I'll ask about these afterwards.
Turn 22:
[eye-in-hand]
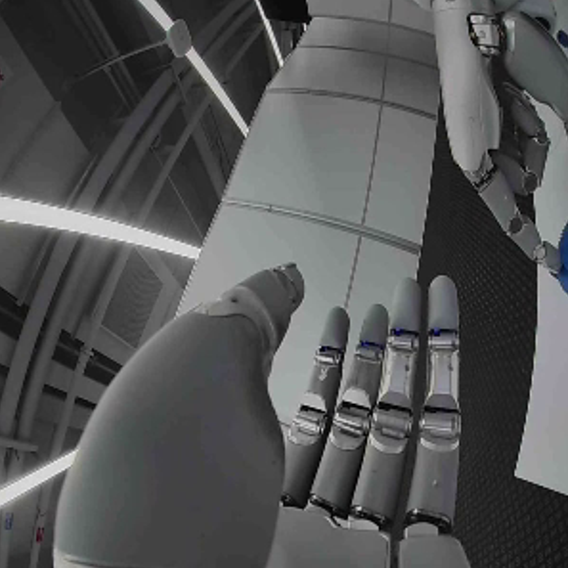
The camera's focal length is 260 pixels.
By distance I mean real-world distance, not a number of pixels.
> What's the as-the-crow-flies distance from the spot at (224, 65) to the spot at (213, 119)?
0.64 m
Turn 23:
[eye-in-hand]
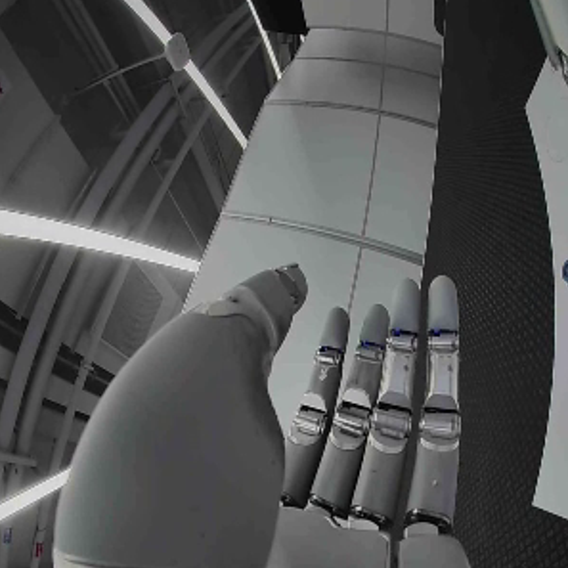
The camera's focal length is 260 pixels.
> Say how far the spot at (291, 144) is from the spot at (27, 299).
2.30 m
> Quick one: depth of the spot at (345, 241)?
1.36 m
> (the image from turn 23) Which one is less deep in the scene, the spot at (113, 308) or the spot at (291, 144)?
the spot at (291, 144)
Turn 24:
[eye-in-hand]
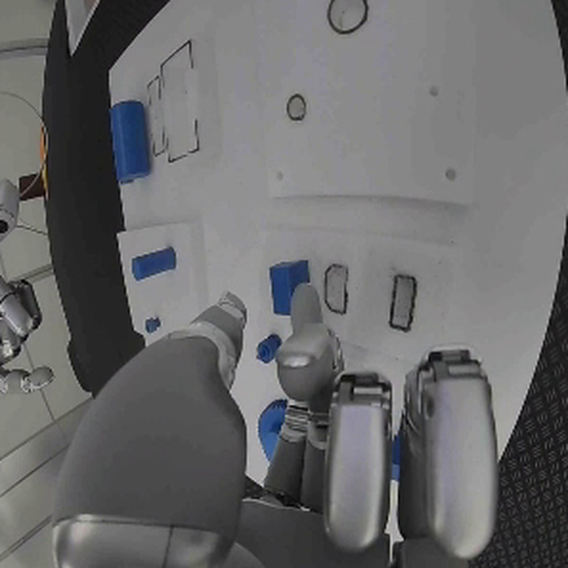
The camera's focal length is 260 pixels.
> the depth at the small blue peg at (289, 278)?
0.13 m
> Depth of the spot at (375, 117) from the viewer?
0.12 m
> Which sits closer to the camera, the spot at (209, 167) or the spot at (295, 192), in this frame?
the spot at (295, 192)
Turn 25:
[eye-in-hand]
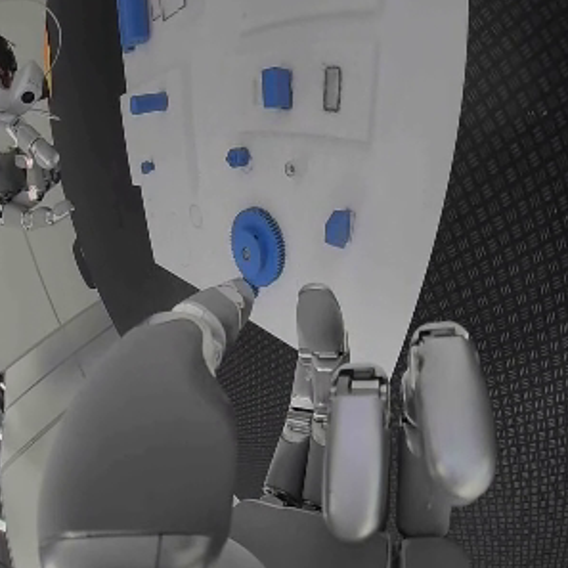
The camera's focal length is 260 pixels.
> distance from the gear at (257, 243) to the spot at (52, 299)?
1.98 m
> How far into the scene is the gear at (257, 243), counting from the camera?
0.22 m
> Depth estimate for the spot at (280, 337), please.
0.27 m
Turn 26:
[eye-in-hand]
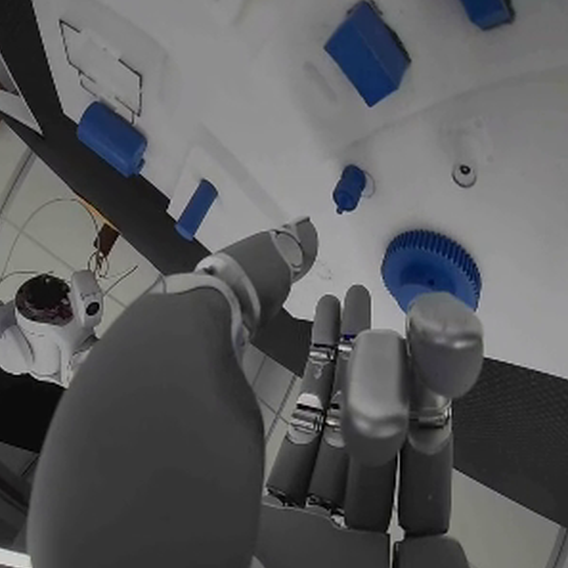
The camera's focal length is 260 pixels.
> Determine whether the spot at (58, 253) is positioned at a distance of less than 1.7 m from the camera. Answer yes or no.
yes
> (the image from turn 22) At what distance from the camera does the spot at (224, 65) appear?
2.76 m
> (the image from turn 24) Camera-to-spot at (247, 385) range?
0.22 m
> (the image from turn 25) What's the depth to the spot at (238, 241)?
0.24 m
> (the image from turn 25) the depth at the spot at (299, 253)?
0.22 m
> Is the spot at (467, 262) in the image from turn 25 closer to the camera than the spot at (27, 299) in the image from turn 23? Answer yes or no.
yes
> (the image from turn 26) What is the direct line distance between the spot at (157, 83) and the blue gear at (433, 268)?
0.19 m
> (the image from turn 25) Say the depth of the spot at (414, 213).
0.16 m
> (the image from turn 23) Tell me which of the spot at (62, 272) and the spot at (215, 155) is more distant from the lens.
the spot at (215, 155)
